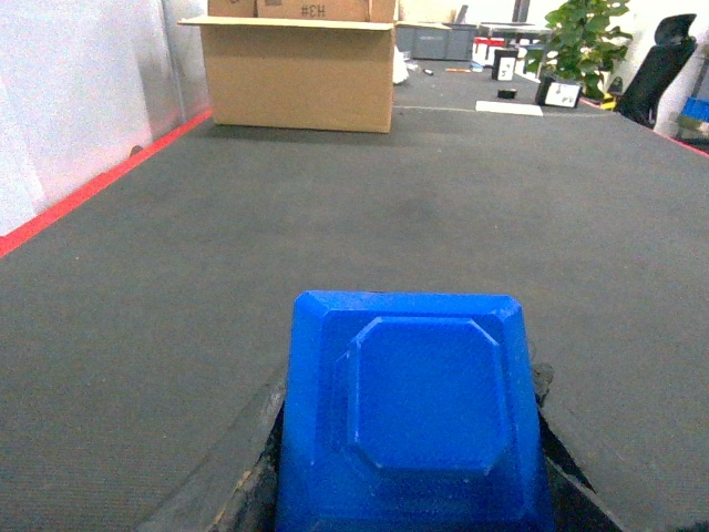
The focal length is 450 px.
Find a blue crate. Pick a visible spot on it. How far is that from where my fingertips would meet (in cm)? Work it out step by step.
Where the fingertips would meet: at (404, 378), depth ≈ 10.0 cm
Blue crate: at (412, 423), depth ≈ 7.0 cm
Forward = object depth − fingertip depth = 7.0 − 10.0 = -3.0 cm
Right of the fingertips ≈ -0.1 cm
Down from the fingertips ≈ 0.0 cm
Total distance = √(forward² + right² + down²) = √((-3.0)² + (-0.1)² + 0.0²) = 3.0 cm
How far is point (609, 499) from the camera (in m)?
0.064
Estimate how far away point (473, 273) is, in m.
0.569
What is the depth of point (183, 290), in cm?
51.3
